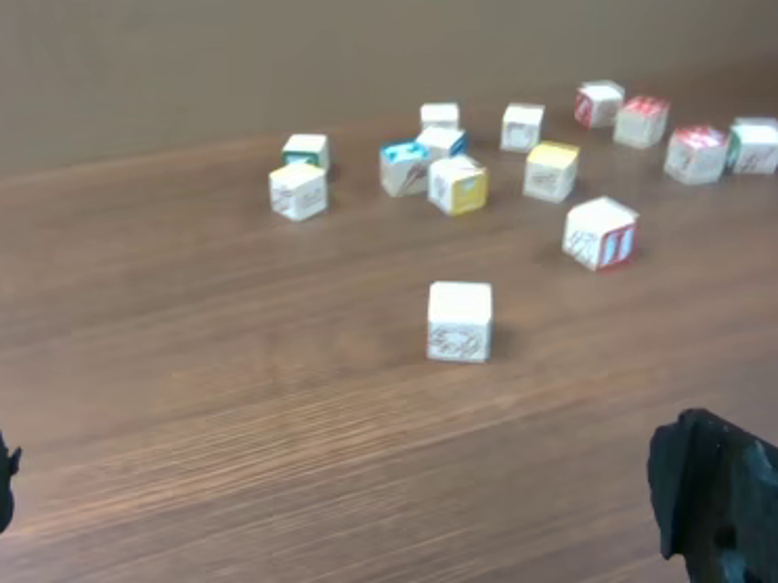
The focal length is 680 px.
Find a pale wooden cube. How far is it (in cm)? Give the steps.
Position in the image: (458, 298)
Edge pixels: (460, 284), (460, 361)
Span in pixels = 361 - 284 = 77 px
Real span ~ 4.1 cm
Distance from the camera = focal length * real span / span in pixels = 680 * 4.1 / 77 = 36.2 cm
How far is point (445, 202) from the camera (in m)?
0.494
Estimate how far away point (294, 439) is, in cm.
31.9
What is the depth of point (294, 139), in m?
0.553
